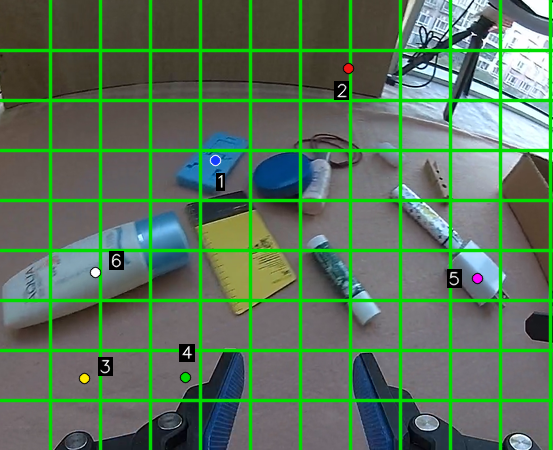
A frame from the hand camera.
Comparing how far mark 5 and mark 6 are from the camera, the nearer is mark 6.
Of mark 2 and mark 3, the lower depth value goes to mark 3.
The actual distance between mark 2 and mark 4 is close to 39 cm.
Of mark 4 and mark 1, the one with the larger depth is mark 1.
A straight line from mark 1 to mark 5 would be 23 cm long.
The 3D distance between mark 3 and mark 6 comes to 6 cm.
